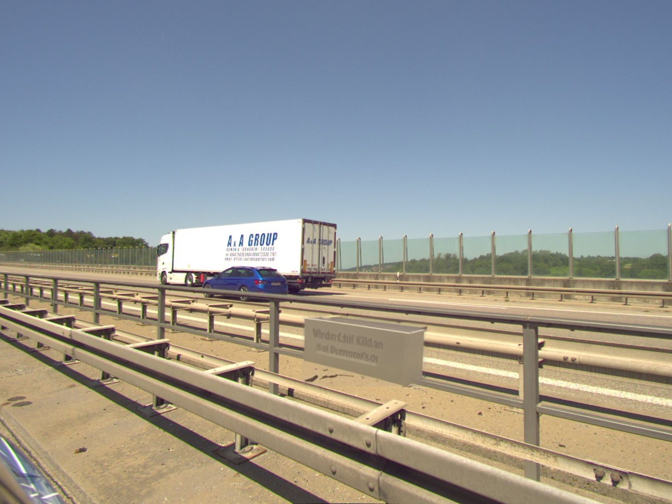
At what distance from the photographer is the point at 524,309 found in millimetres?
16321

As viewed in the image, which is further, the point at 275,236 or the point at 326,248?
the point at 275,236

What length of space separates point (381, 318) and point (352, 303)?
18.8ft

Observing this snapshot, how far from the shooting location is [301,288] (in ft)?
49.9

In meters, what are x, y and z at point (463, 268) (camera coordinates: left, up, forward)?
(-7.56, -0.96, 24.56)

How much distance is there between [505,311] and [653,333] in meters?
5.62

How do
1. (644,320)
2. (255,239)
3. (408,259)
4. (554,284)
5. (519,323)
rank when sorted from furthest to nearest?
(408,259) > (255,239) > (554,284) > (644,320) > (519,323)

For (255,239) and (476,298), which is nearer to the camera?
(476,298)

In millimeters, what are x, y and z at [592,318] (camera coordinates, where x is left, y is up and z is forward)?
(-8157, -2067, 13082)

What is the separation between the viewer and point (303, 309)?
14.7 meters

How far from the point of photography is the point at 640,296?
17.7 m

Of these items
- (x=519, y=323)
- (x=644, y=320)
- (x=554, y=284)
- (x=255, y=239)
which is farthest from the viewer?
(x=255, y=239)

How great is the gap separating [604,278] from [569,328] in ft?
37.7

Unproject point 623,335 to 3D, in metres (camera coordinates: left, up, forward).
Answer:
(-6.59, -1.86, 9.42)

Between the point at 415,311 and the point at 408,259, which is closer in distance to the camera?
the point at 415,311

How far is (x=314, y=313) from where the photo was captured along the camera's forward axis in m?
13.3

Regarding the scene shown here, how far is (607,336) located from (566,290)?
11.5 metres

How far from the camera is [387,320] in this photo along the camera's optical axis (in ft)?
38.6

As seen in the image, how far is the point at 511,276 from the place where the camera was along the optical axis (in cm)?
2270

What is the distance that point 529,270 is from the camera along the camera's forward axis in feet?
73.2

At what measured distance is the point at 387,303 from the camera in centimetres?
1804

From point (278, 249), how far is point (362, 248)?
15.2 ft

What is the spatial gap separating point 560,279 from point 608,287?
2085mm
